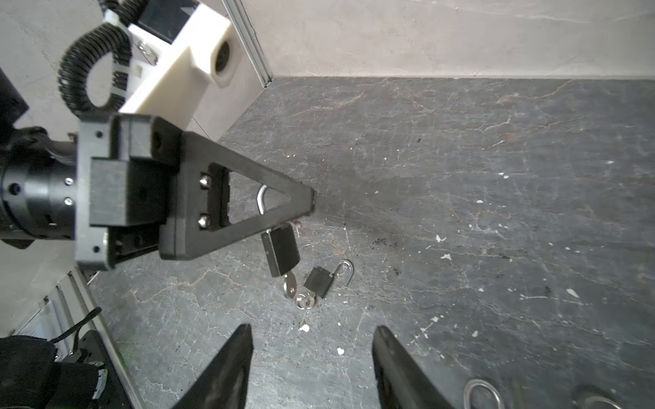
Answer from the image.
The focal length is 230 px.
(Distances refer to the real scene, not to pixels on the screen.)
Prompt: Measure how far pixel <372, 253> and pixel <359, 218> are from each other.
Response: Approx. 5.7 cm

Prompt: Check the photo: how much farther is pixel <306, 279> than pixel <531, 285>?
Response: Approx. 8.8 cm

Prompt: distance from camera to pixel <299, 25>?
Response: Approx. 60.1 cm

Prompt: depth from camera for pixel <550, 250>
Response: Approx. 25.5 cm

Prompt: Does the gap between the lens and pixel <372, 253> exceed 15 cm? (Y/N)
Response: Y

Prompt: From where this photo was taken, how far away is pixel <339, 287>?
Response: Approx. 31.0 cm

Prompt: Any idea how far pixel <299, 25> is from pixel <531, 285>?
Response: Approx. 68.7 cm

